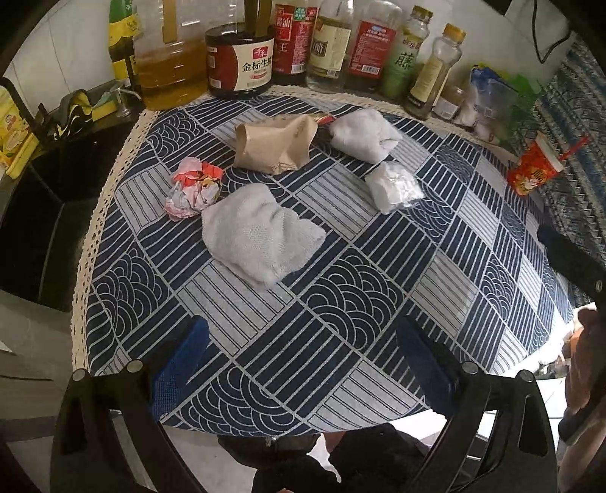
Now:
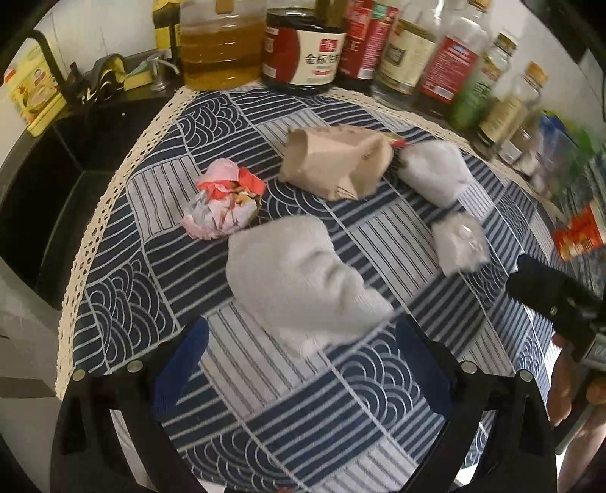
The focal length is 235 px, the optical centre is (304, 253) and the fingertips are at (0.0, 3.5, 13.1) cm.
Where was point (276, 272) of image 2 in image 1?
[238, 228]
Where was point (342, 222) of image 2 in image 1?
[288, 189]
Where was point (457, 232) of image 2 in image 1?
[384, 176]
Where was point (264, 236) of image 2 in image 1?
[225, 205]
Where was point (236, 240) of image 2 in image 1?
[206, 213]
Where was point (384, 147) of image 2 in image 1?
[309, 124]
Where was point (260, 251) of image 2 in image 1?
[225, 216]
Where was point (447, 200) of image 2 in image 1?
[375, 156]
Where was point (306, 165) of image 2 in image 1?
[248, 149]
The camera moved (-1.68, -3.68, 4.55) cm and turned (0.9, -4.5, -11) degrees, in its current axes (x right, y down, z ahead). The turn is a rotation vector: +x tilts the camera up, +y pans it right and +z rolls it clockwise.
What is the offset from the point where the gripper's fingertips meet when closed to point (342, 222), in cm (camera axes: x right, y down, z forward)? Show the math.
In image 1: (288, 189)
Lens distortion: too large to triangulate
Depth: about 18.7 cm
Right of the camera = (x - centre x) * depth / focal length = (342 - 304) * 18.7 / 235 = 3.0 cm
Down from the camera = (y - centre y) * depth / focal length = (222 - 253) * 18.7 / 235 = -2.5 cm
Offset = (right, down, depth) - fingertips = (3.0, -2.5, 18.7) - (0.0, 3.5, 13.1) = (3.0, -6.0, 5.6) cm
Between the fingers? no
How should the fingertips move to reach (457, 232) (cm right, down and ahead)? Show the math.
In image 1: (384, 176)
Lens distortion: too large to triangulate
Depth: about 15.7 cm
Right of the camera: about 12.2 cm
Down from the camera: about -1.7 cm
Offset = (right, down, depth) - fingertips = (12.2, -1.7, 15.7) - (0.0, 3.5, 13.1) = (12.2, -5.2, 2.6) cm
Between the fingers? no
